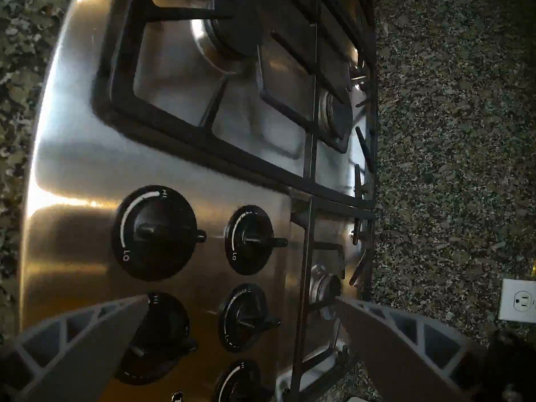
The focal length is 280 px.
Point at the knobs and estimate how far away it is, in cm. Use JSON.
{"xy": [158, 238], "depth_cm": 19.1}
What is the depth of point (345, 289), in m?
0.439
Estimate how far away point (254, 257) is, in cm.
26.9
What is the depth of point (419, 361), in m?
0.064
